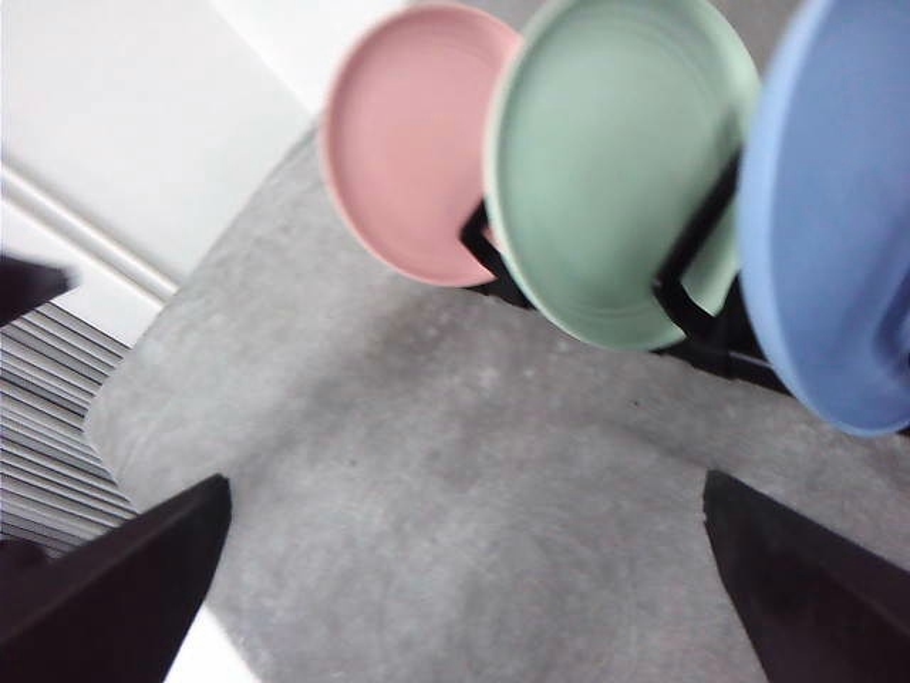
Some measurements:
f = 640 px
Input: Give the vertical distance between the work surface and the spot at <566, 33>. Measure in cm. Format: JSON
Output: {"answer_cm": 17.3}
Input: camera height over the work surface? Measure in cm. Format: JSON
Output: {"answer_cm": 33.6}
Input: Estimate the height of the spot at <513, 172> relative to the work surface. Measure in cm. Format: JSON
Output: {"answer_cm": 15.4}
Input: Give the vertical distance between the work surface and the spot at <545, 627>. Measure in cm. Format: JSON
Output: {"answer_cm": 0.0}
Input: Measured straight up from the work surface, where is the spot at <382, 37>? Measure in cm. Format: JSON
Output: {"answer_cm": 18.1}
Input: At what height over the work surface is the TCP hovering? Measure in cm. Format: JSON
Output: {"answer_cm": 23.8}
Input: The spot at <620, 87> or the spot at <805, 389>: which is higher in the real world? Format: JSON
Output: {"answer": "spot at <620, 87>"}
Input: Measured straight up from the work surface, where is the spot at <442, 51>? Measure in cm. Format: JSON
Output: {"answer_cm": 14.4}
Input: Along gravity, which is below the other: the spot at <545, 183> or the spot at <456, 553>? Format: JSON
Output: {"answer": "spot at <456, 553>"}
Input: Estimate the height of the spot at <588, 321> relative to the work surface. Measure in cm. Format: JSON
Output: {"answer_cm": 7.6}
